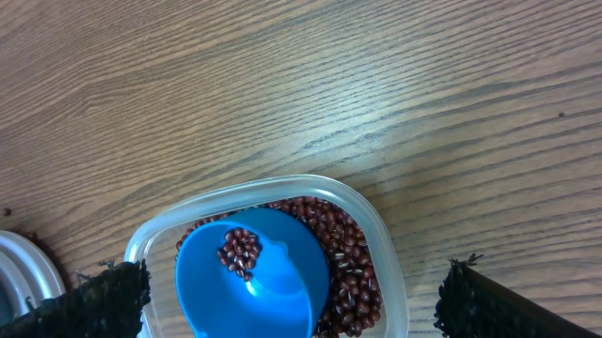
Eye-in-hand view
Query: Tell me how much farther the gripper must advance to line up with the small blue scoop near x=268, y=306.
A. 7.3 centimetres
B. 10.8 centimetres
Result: A
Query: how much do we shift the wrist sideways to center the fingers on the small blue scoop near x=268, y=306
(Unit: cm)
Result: Left by 2.0 centimetres
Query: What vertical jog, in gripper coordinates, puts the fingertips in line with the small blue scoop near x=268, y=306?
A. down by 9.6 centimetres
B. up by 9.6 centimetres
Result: A
